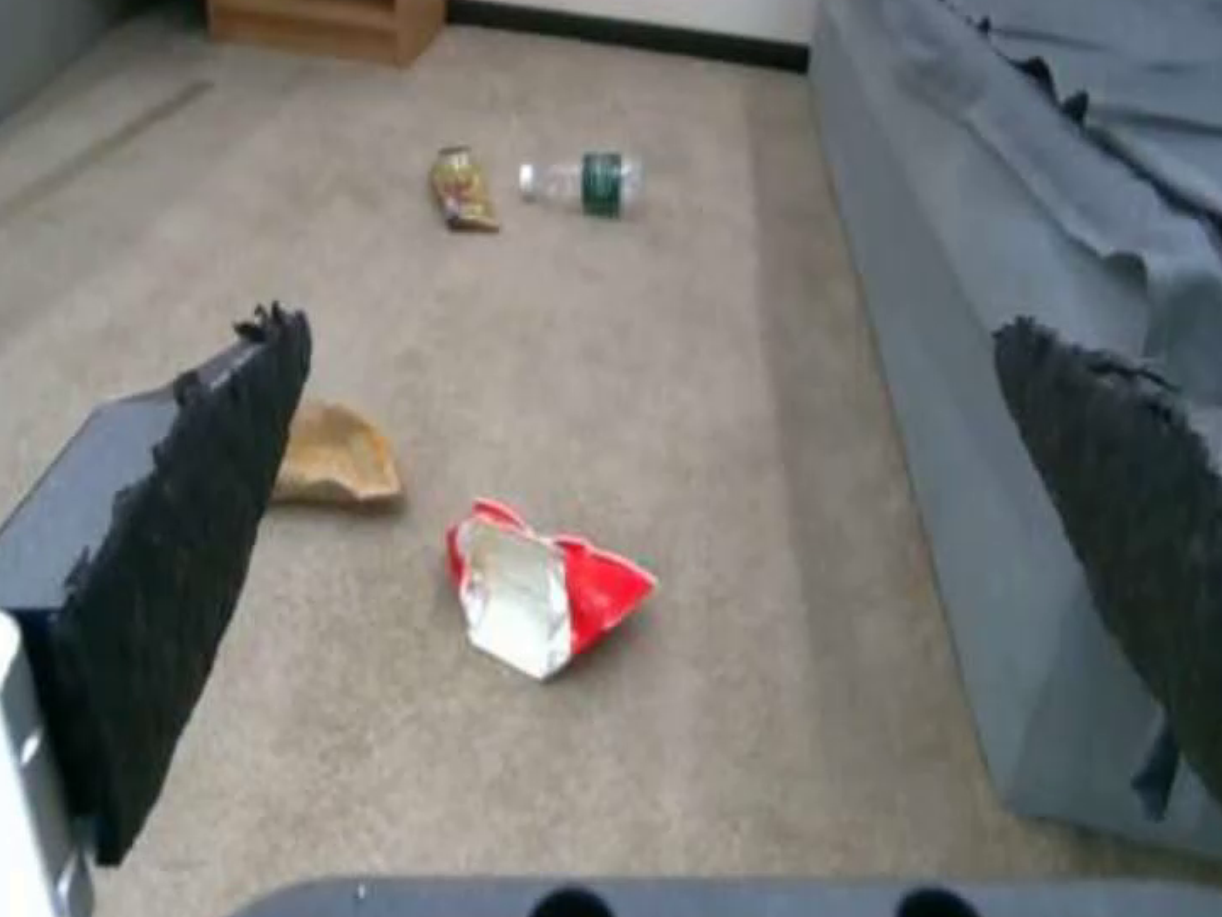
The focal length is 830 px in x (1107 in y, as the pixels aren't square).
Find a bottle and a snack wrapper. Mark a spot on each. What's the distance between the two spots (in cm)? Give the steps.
Bottle: at (606, 182), depth ≈ 113.5 cm
Snack wrapper: at (538, 593), depth ≈ 57.6 cm
Gap across the image ≈ 30.4 cm
Depth gap = 113.5 − 57.6 = 55.9 cm
Distance = √(gap across the image² + depth gap²) = √(30.4² + 55.9²) = 63.6 cm
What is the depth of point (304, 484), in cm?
66.4
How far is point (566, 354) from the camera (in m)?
0.891
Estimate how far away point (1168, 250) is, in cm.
37.4
